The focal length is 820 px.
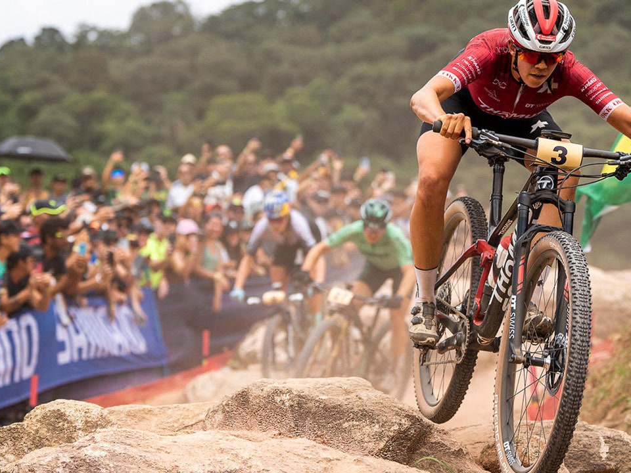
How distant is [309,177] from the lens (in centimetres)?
1556

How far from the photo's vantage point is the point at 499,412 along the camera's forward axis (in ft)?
13.3

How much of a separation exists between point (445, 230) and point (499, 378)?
1590 mm

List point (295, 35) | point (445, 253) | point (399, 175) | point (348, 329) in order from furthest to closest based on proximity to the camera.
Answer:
point (295, 35) > point (399, 175) > point (348, 329) > point (445, 253)

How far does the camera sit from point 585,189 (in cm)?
742

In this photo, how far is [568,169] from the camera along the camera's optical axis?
12.9ft

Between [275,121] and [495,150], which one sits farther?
[275,121]

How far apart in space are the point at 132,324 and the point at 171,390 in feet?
3.67

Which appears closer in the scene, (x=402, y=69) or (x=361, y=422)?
(x=361, y=422)

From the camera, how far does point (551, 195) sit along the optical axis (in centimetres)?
404

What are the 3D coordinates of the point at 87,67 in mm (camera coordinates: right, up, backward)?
(-14338, 10593, -51976)

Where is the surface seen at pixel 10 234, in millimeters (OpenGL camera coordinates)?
(-3100, 23, -8430)

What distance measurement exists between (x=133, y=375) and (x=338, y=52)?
5299 centimetres

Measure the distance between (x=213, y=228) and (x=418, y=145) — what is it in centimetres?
824

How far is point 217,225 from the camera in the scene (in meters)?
12.6

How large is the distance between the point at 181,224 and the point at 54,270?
300 cm

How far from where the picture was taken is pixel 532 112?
4573 millimetres

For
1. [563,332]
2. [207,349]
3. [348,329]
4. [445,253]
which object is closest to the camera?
[563,332]

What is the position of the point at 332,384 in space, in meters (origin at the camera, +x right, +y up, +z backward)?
(0.10, -0.82, -4.55)

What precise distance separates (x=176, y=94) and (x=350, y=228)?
151ft

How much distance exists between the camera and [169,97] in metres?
53.1

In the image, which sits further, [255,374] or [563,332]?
[255,374]

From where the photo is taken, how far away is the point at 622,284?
1576 cm
